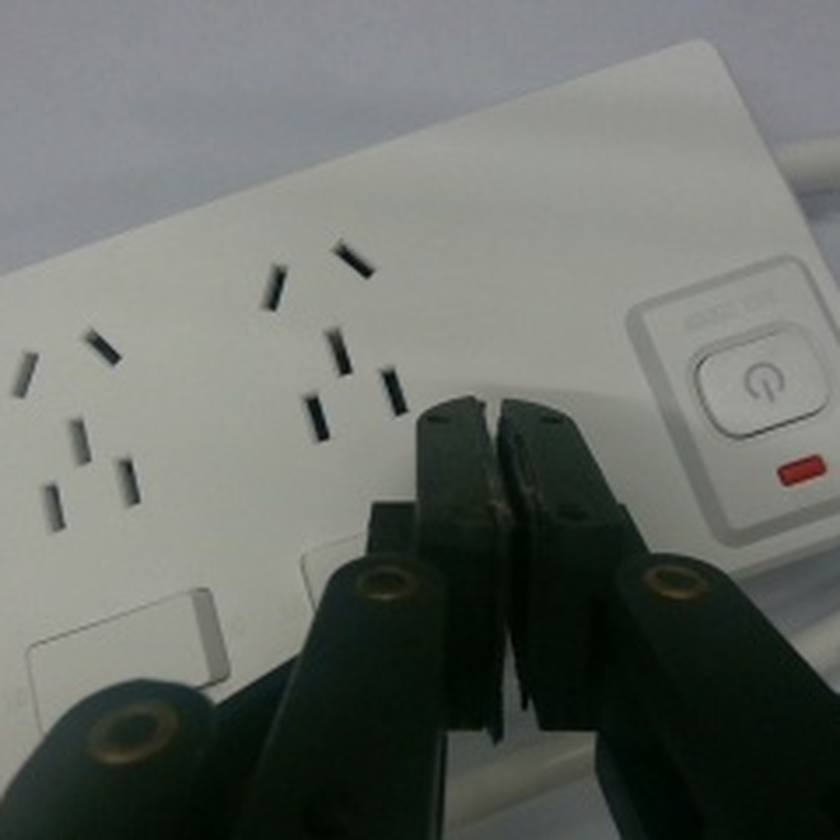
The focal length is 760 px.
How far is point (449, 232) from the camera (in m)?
0.124
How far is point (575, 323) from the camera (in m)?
0.118
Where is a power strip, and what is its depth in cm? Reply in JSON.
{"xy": [22, 484], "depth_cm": 12.1}
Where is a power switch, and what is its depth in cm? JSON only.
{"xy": [761, 379], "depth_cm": 11.1}
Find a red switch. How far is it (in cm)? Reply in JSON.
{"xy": [803, 470], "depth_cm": 10.7}
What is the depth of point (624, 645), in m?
0.067
